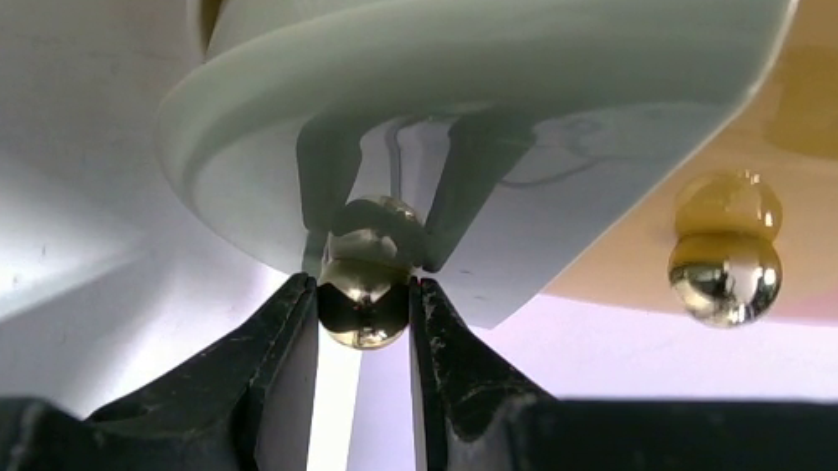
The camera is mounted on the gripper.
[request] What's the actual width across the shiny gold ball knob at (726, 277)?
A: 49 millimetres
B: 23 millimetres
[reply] B: 23 millimetres
